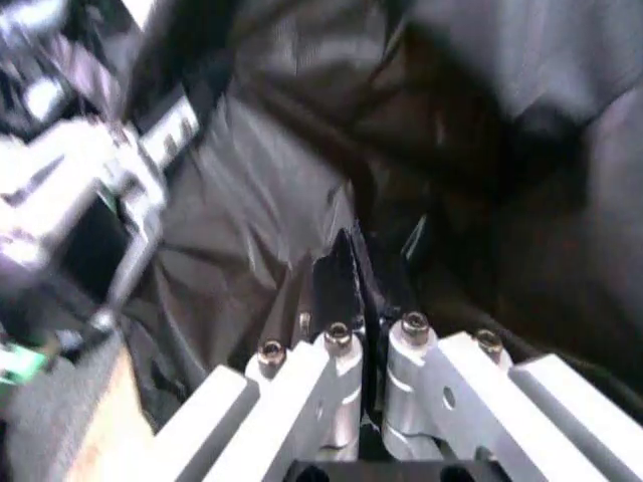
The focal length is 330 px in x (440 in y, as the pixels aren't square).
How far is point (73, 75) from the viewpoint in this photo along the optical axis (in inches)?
26.05

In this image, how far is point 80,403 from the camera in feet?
2.17

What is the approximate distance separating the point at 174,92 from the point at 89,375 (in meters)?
0.72

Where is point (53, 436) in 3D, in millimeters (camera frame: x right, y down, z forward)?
(-528, 295, 652)

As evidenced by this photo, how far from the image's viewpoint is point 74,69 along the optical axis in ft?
2.17

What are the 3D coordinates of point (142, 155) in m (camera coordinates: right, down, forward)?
(-0.075, -0.028, 0.141)

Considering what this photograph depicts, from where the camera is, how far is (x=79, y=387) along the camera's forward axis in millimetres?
679

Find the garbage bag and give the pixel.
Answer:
(261,201)

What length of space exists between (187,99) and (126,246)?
6.2cm

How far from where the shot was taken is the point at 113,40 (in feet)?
2.25

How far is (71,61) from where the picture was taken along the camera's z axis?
0.66 meters

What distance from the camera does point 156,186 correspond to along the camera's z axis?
146mm

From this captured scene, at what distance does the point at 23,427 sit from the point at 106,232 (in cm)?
82.4

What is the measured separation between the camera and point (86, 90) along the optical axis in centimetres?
65.5
